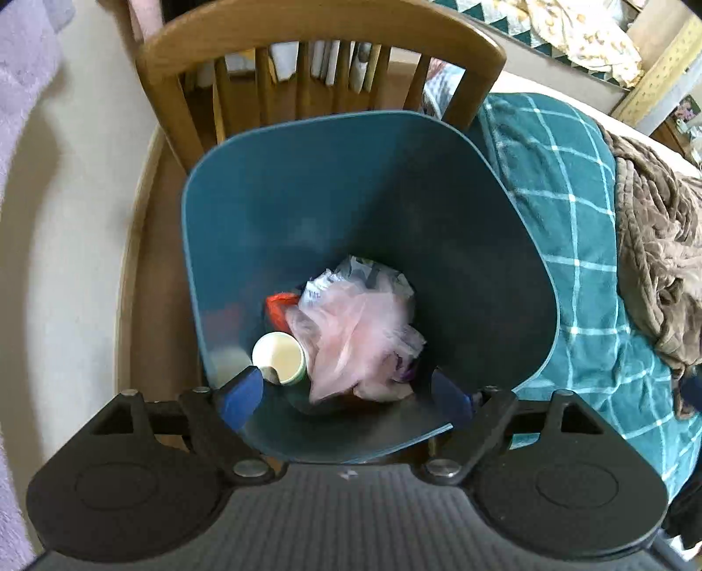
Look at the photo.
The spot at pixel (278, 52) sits 1.016 m from the camera.
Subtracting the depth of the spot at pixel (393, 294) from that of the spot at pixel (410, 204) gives -0.085 m.
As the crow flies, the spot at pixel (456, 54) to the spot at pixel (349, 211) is 0.248 m.
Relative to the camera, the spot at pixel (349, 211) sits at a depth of 0.342 m.
